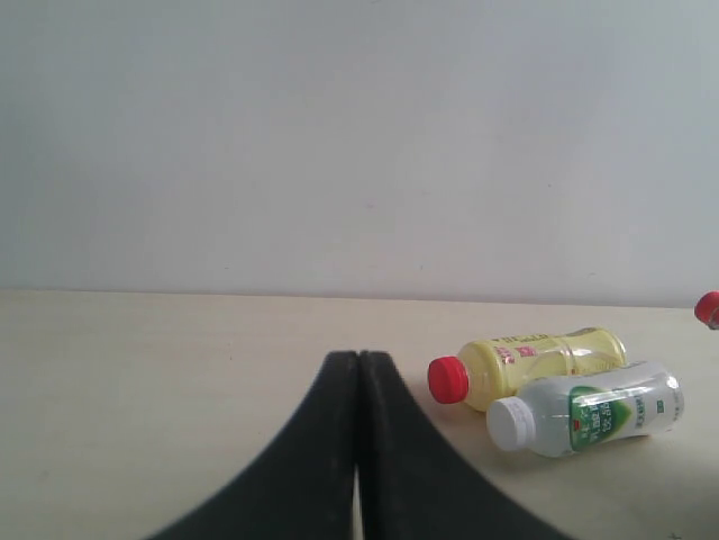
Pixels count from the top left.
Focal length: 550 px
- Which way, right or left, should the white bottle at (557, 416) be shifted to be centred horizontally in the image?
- left
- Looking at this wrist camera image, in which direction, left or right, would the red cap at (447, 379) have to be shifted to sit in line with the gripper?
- left
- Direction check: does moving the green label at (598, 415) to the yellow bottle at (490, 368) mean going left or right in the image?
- left
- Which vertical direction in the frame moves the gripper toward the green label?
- down
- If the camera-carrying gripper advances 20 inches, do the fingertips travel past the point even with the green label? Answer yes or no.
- yes
